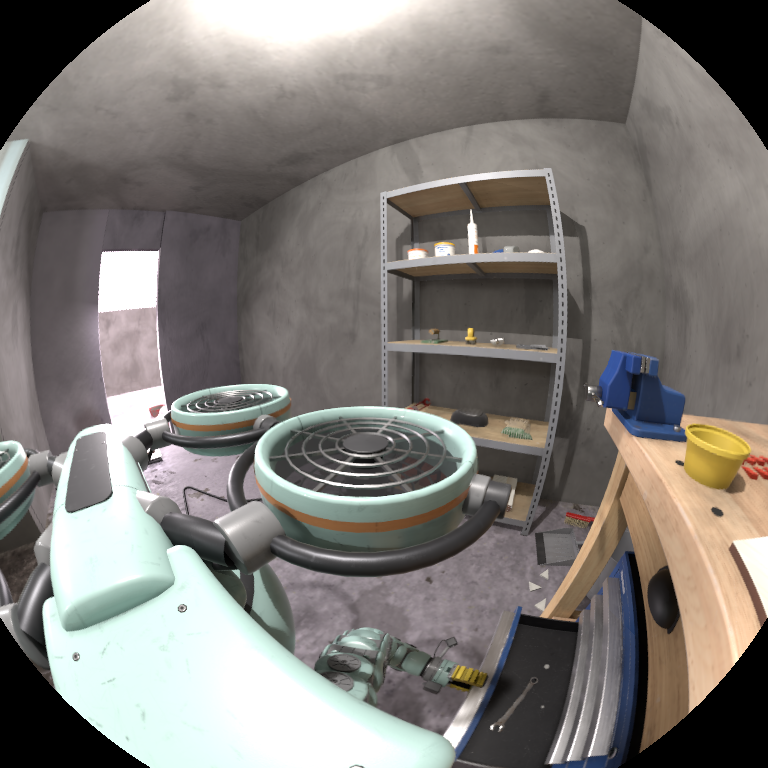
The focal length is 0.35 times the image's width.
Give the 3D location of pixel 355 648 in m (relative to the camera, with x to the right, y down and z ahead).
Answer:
(-0.040, 0.369, 0.248)

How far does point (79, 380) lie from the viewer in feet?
4.534

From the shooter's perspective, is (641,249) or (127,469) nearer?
(127,469)

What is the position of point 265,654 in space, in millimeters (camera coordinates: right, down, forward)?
(-51, 117, 66)

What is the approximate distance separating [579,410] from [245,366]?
10.718 feet

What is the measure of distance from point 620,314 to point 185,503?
9.194 ft

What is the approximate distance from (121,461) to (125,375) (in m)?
6.853

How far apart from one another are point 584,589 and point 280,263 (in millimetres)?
2990

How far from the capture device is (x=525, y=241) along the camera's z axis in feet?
4.075

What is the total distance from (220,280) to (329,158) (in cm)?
187.5

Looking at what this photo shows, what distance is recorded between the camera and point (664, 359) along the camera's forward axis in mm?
903

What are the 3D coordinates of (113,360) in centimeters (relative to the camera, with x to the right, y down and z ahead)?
(-599.8, -52.1, 384.4)

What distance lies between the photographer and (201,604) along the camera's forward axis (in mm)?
83

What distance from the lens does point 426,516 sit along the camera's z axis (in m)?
0.182

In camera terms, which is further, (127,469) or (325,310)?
(325,310)

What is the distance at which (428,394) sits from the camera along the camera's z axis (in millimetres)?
1758

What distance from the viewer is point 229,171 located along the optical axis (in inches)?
60.76

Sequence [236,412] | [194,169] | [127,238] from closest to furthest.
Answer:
[236,412] → [194,169] → [127,238]

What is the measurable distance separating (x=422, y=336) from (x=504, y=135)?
152.5cm

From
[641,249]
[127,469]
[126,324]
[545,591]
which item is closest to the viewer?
[127,469]

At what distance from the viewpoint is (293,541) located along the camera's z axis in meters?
0.158

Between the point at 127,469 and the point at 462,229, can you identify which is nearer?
the point at 127,469

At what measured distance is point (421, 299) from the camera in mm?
1661
